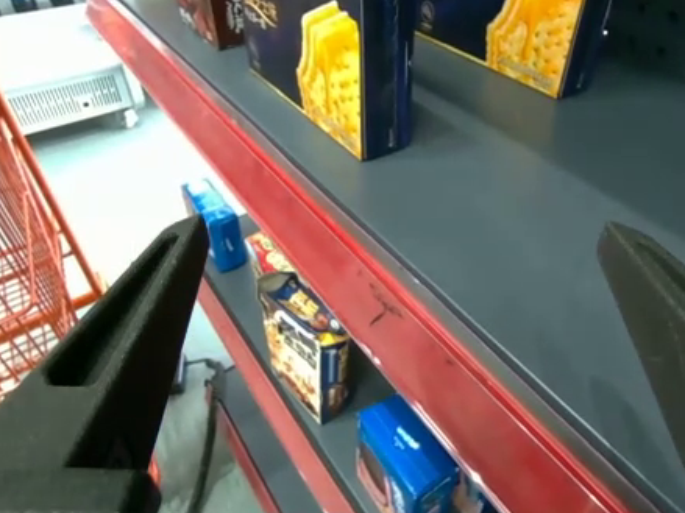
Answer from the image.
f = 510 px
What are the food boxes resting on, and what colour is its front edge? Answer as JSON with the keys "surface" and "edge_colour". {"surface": "shelves", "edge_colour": "red"}
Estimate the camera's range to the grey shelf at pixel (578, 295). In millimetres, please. 175mm
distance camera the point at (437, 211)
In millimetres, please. 210mm
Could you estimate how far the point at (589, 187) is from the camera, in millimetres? 219mm
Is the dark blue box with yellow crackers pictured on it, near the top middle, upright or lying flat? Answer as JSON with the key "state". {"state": "upright"}
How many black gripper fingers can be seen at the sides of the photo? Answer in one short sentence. There are two black gripper fingers.
